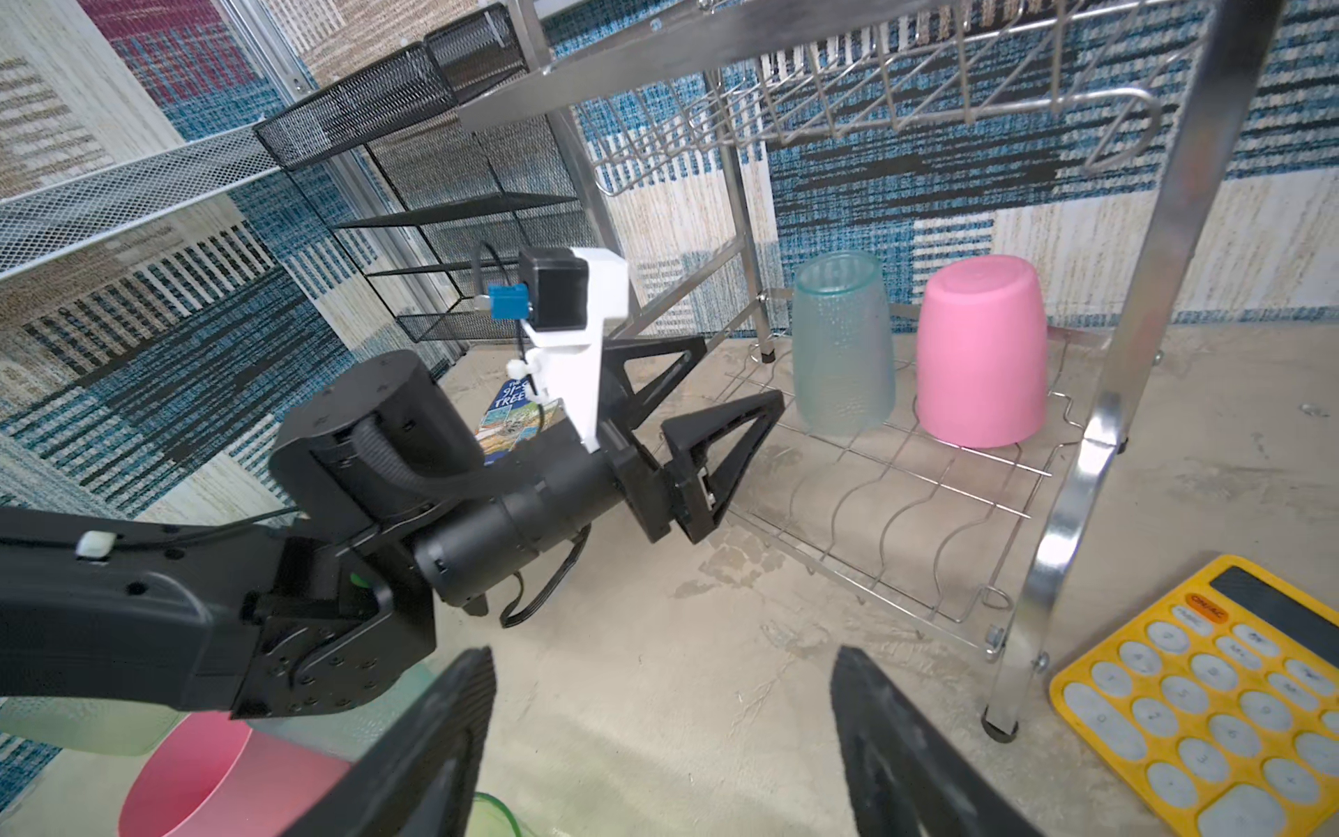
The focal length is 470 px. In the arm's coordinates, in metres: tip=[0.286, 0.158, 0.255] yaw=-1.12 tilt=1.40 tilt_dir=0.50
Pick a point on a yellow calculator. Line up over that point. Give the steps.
Yellow calculator: at (1204, 696)
Spot straight below the gripper: below the image
Error right in the image ≈ 0.216 m
Error up in the image ≈ 0.061 m
Image right, in the arm's axes = (cos(yaw), sin(yaw)) = (cos(-1.12), sin(-1.12)) = (0.436, -0.900)
Image up, in the arm's axes = (-sin(yaw), cos(yaw)) = (0.900, 0.436)
Move = error right × image right + error up × image up = 0.216 × (0.436, -0.900) + 0.061 × (0.900, 0.436) = (0.149, -0.168) m
Target = tip + move = (0.286, 0.158) + (0.149, -0.168) = (0.435, -0.010) m
Length of the move = √(0.149² + (-0.168)²) = 0.225 m
Already lined up (within 0.02 m)? 0.225 ≥ 0.02, so no
